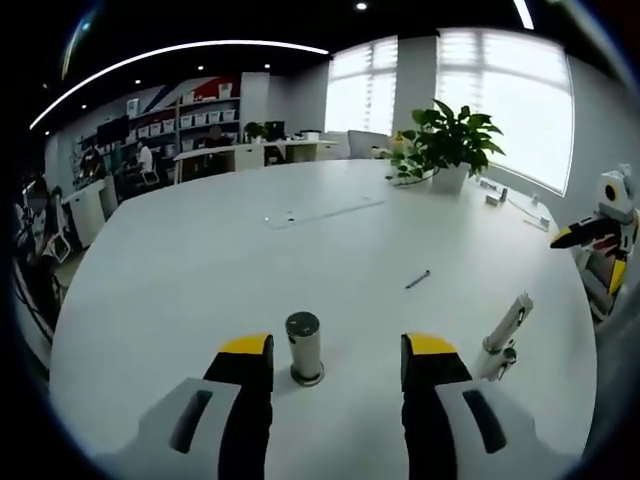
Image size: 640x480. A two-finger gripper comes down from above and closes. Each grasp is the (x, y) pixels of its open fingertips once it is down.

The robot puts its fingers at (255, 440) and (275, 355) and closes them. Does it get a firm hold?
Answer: No

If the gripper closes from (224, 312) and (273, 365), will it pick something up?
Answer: No

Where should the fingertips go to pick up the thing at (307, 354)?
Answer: [[261, 350], [349, 352]]

